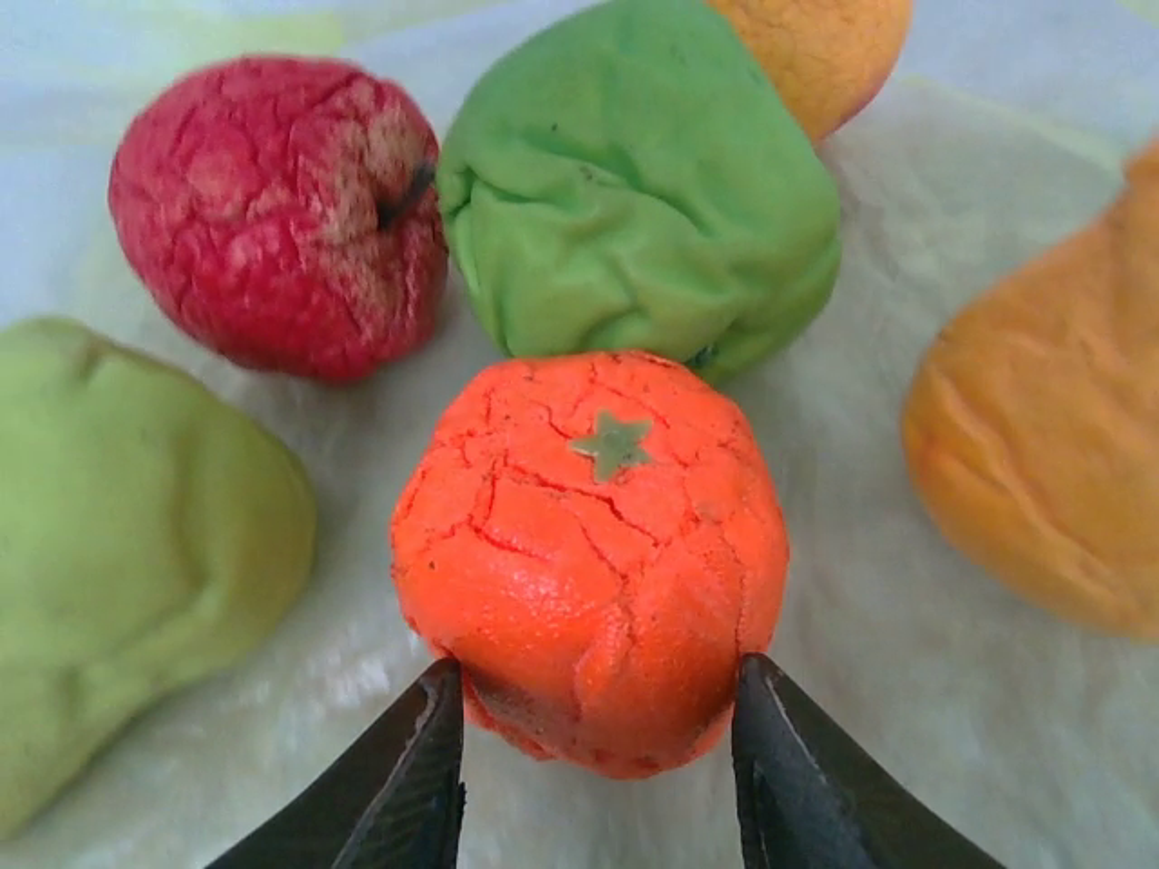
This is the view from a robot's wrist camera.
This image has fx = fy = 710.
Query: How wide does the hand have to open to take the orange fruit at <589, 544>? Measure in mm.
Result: about 55 mm
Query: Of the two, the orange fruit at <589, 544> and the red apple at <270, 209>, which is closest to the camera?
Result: the orange fruit
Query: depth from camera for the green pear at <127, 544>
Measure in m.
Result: about 0.099 m
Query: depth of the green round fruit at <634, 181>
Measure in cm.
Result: about 11.1 cm
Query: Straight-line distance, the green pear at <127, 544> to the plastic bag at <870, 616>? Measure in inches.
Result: about 4.8 in
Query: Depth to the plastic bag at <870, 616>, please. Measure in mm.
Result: about 128 mm
